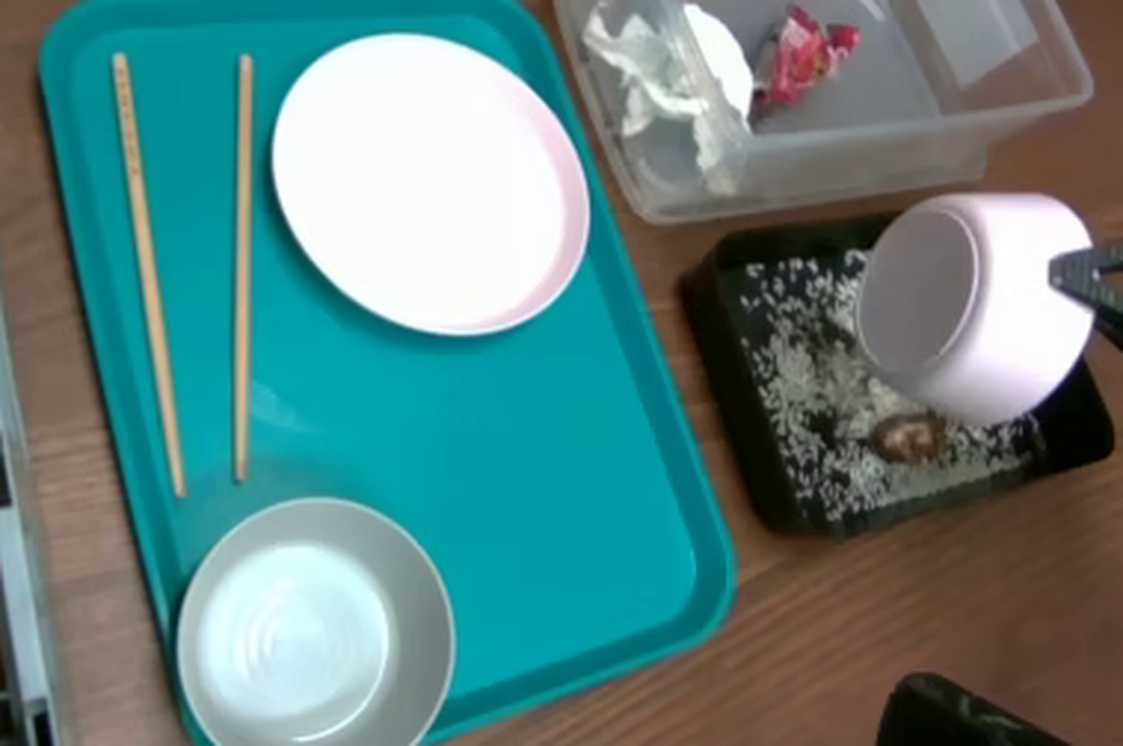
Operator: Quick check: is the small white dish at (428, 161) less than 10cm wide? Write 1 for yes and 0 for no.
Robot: 0
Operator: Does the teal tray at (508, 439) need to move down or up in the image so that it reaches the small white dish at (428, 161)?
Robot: up
